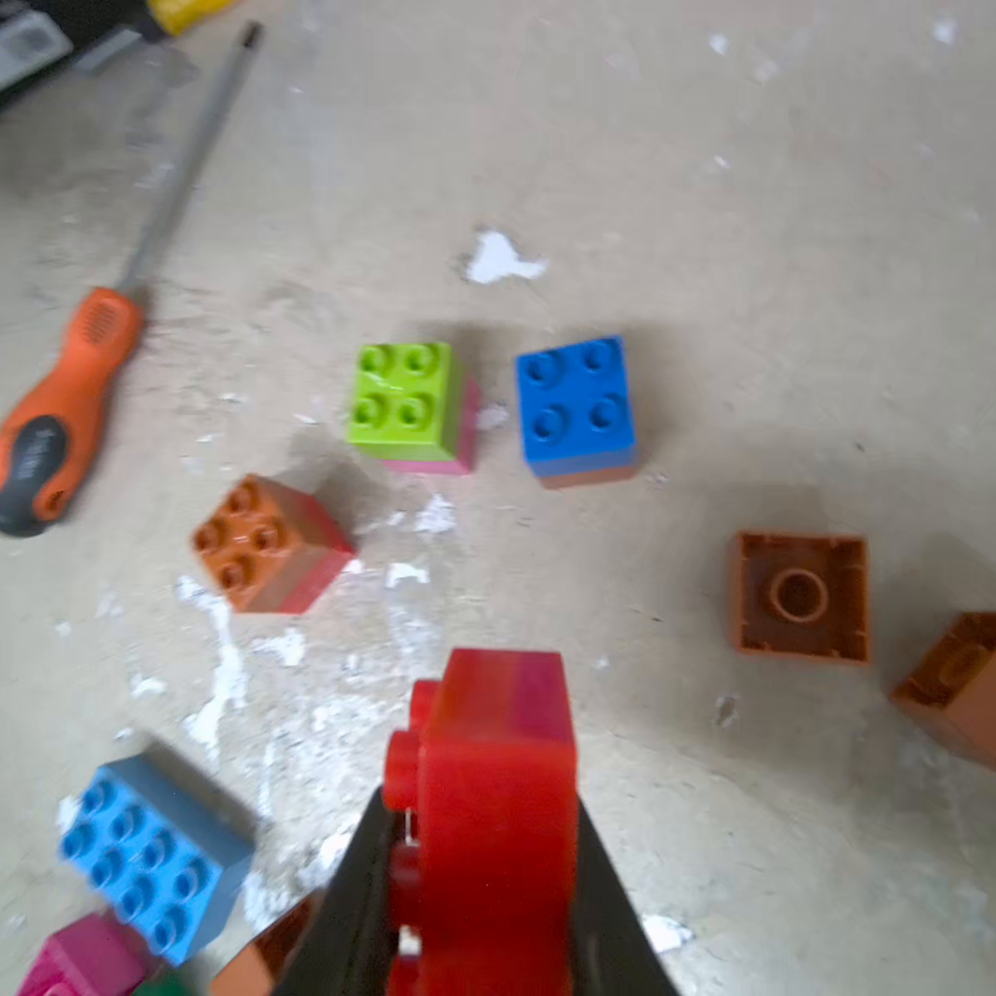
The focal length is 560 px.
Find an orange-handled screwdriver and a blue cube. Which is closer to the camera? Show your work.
Orange-handled screwdriver: pixel (46, 441), depth ≈ 23.6 cm
Blue cube: pixel (157, 852), depth ≈ 19.3 cm
Depths: 19.3 < 23.6
Closer to the camera: blue cube
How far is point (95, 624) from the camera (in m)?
0.244
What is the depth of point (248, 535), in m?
0.180
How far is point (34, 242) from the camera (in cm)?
30.4
